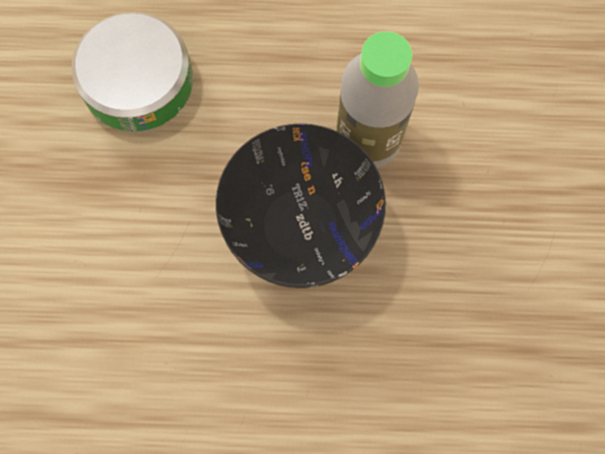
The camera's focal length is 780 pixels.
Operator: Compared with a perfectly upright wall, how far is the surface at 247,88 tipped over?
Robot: 90 degrees
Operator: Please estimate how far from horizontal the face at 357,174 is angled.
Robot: 65 degrees
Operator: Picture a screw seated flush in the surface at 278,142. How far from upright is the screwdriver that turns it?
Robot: 74 degrees
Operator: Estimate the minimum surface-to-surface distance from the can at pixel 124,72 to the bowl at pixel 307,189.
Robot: 74 mm
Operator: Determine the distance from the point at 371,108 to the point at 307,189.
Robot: 100 mm
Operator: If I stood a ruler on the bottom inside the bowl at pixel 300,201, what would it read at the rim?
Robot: 53 mm
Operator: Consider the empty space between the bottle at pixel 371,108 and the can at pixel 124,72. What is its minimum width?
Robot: 114 mm
